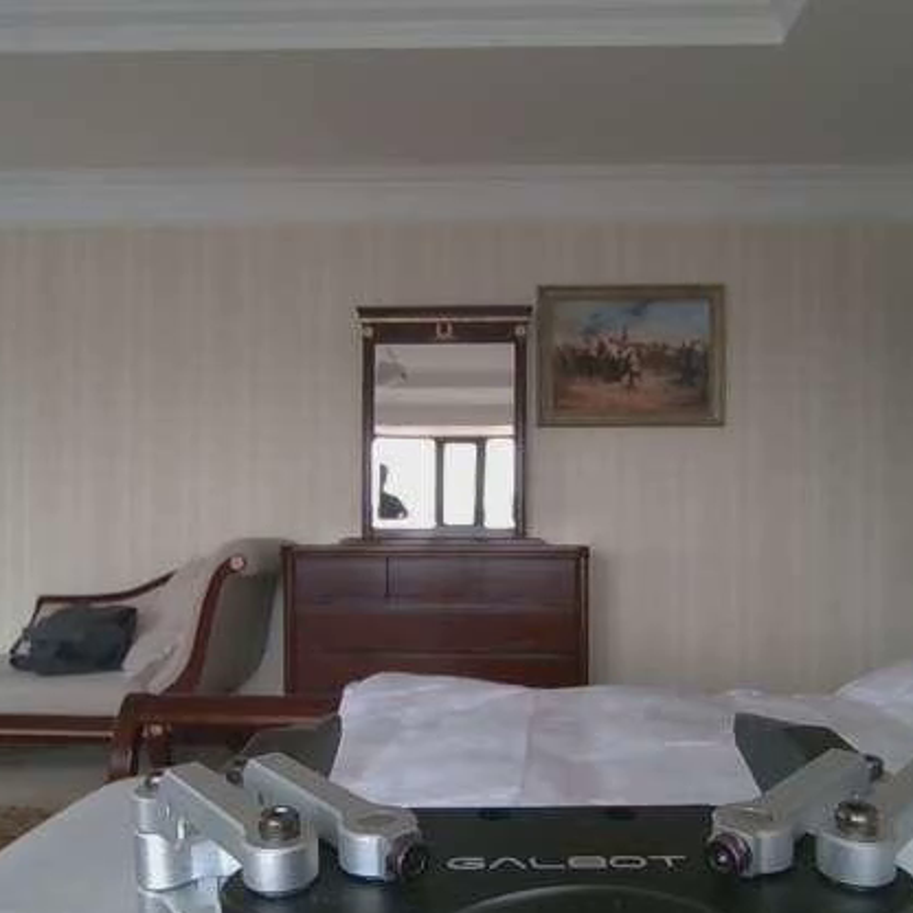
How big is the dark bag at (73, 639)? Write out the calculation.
Physical span ≈ 43.4 cm
Endpoints: (18, 639), (132, 639)
Span in pixels = 132 − 18 = 114 px
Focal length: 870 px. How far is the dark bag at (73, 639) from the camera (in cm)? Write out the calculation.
Distance from the camera = focal length × physical span ÷ span in pixels = 870 × 43.4 ÷ 114 = 331.2 cm
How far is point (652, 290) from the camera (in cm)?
370.9
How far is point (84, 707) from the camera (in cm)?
297.4
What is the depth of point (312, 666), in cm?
325.9
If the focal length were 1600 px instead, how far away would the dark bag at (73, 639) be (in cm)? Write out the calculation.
Distance from the camera = focal length × physical span ÷ span in pixels = 1600 × 43.4 ÷ 114 = 609.1 cm
